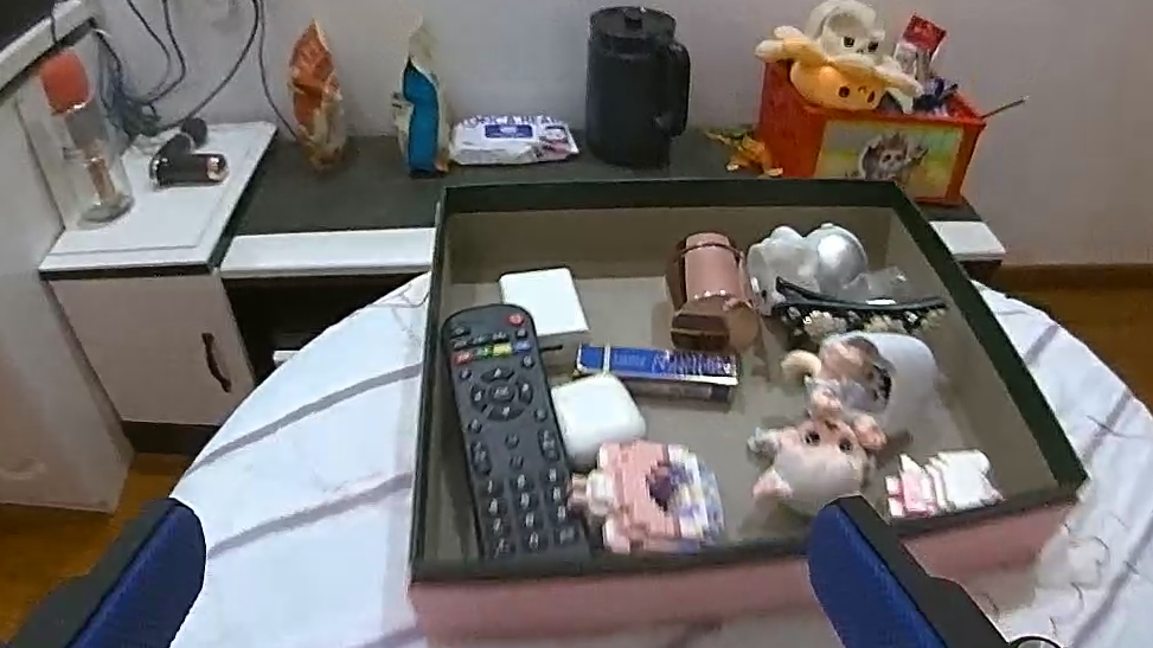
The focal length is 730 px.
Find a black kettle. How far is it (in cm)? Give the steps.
Pixel: (633, 88)
Edge pixels: (587, 84), (689, 89)
Size in pixels = sqrt((689 - 587)^2 + (89 - 84)^2) = 102 px
Physical size ≈ 15.3 cm
Distance = focal length * physical size / size in pixels = 730 * 15.3 / 102 = 109.5 cm
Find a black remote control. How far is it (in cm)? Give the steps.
Pixel: (501, 392)
Edge pixels: (462, 441), (557, 424)
Size in pixels = sqrt((557 - 462)^2 + (441 - 424)^2) = 97 px
Physical size ≈ 4.1 cm
Distance = focal length * physical size / size in pixels = 730 * 4.1 / 97 = 30.9 cm
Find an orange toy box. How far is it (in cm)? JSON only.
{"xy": [922, 152], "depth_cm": 97.3}
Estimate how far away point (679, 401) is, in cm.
34.7
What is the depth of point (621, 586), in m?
0.235
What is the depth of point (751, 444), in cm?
32.0
